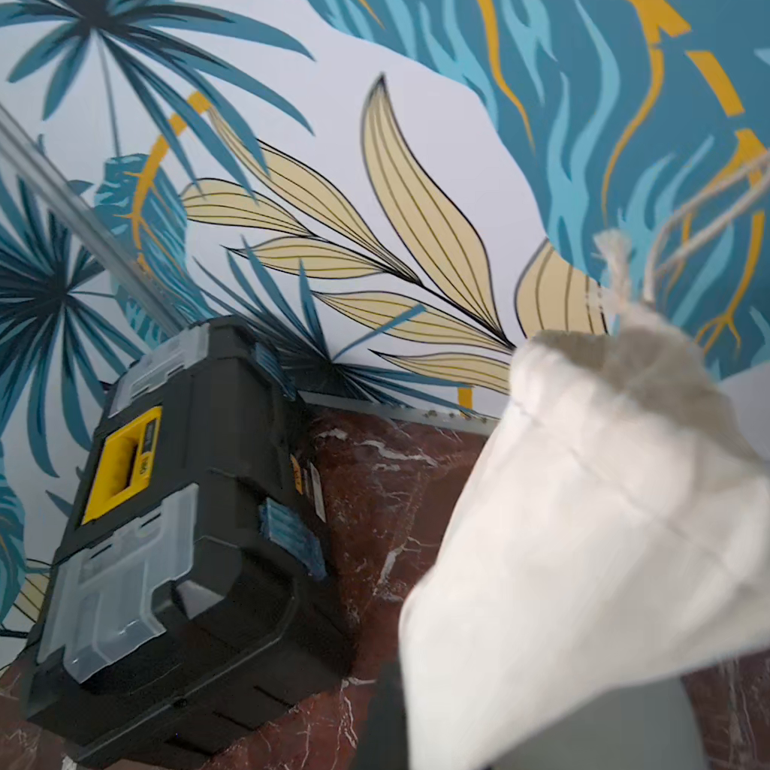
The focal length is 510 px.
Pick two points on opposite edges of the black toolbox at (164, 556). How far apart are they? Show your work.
Actual size ≈ 40.4 cm
Endpoints: (129, 369), (203, 763)
Size in pixels = √((203 - 129)² + (763 - 369)²) = 401 px
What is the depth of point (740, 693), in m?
0.327
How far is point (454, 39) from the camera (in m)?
0.319
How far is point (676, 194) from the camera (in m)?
0.319
